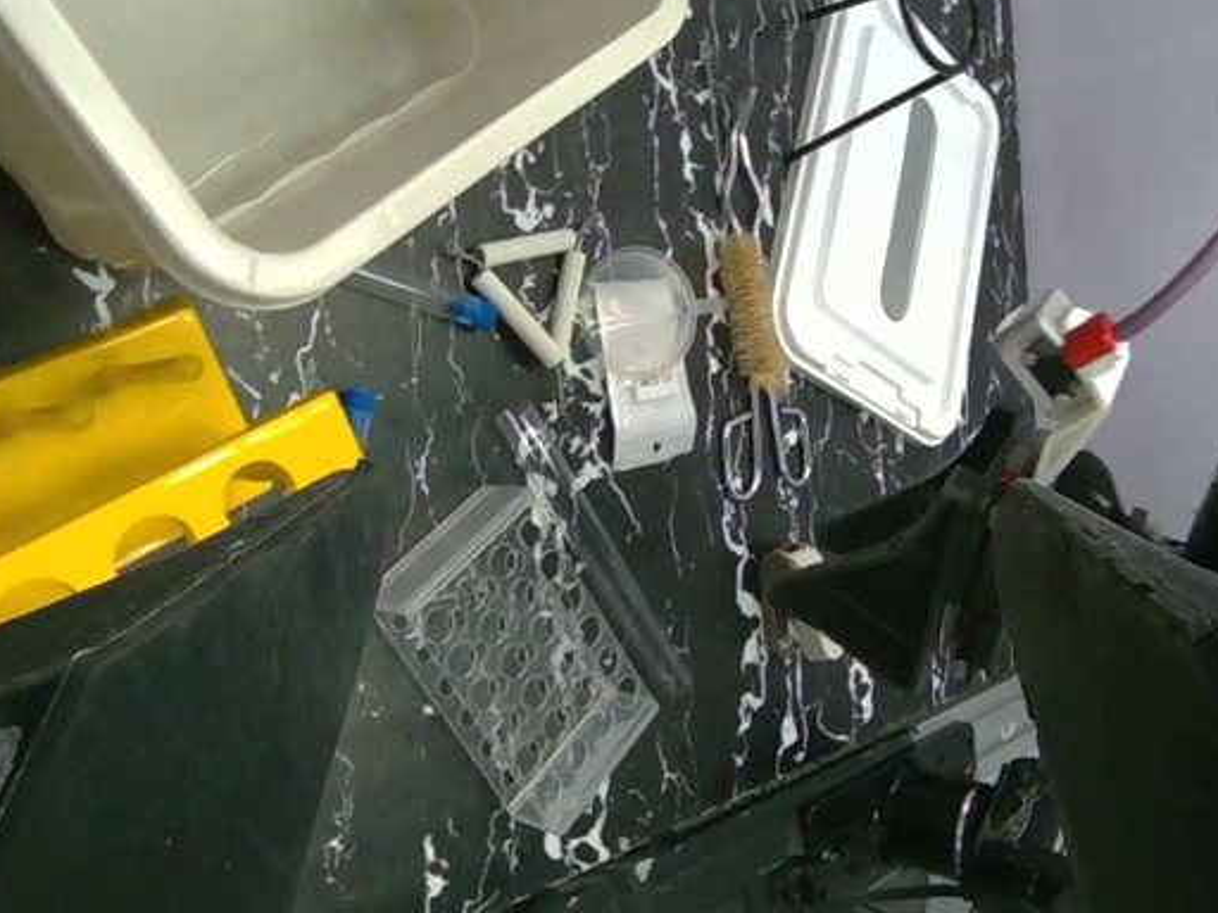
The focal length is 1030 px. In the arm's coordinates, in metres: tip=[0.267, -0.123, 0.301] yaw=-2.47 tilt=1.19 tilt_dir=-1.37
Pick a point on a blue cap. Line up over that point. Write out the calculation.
Blue cap: pixel (474, 312)
Going straight down, the gripper lands at: (70, 462)
Error right in the picture ~ 0.160 m
Error up in the picture ~ 0.065 m
Picture right, in the arm's axes = (cos(yaw), sin(yaw)) = (cos(-2.47), sin(-2.47)) = (-0.783, -0.622)
Picture up, in the arm's axes = (-sin(yaw), cos(yaw)) = (0.622, -0.783)
Move = error right * picture right + error up * picture up = 0.160 * (-0.783, -0.622) + 0.065 * (0.622, -0.783) = (-0.085, -0.150) m
Goal = tip + move = (0.267, -0.123) + (-0.085, -0.150) = (0.182, -0.273) m
Length of the move = sqrt((-0.085)**2 + (-0.150)**2) = 0.172 m
Lined up before moving (within 0.02 m)? 0.172 >= 0.02, so no
